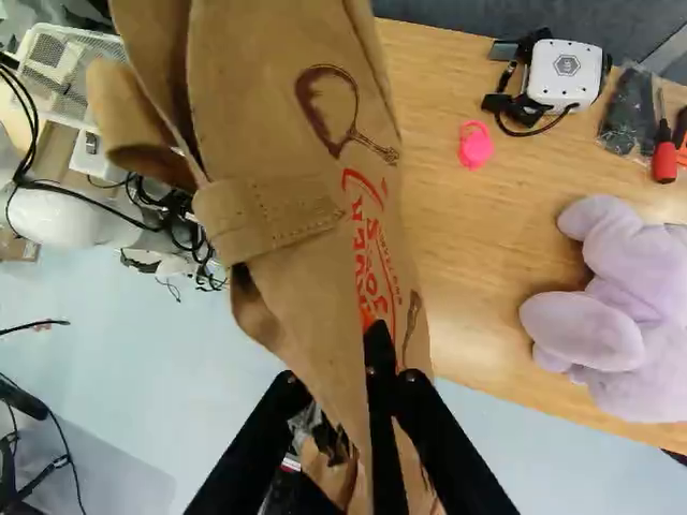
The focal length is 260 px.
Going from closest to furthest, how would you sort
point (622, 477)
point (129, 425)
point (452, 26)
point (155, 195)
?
1. point (452, 26)
2. point (155, 195)
3. point (622, 477)
4. point (129, 425)

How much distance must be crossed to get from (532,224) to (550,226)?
28mm

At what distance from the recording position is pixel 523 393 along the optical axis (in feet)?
1.41

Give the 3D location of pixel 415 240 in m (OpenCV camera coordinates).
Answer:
(0.113, -0.049, 0.462)

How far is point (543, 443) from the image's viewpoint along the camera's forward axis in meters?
1.02

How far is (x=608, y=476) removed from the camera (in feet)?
3.21

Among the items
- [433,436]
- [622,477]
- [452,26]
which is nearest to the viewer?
[433,436]

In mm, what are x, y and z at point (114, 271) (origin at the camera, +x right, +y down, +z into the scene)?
(-1264, 20, 1344)

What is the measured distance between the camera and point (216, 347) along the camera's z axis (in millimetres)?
1250

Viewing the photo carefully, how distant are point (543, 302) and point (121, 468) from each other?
2.00 m

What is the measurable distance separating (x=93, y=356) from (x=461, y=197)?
1.89 m

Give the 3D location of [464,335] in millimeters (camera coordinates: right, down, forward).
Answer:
(194, 117, 446)

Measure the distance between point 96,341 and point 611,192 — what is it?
2.08 meters

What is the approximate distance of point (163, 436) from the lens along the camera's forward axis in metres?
1.26

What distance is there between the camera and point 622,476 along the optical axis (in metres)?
0.97

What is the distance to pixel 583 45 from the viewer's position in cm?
38.1

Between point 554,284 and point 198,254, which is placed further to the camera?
point 198,254

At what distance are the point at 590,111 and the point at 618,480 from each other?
4.648 feet

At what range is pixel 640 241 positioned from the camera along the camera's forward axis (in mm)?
320

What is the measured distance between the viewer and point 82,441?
1.32m

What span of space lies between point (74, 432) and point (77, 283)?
811mm

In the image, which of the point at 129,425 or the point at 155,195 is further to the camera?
the point at 129,425

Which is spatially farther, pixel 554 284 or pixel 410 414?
pixel 554 284
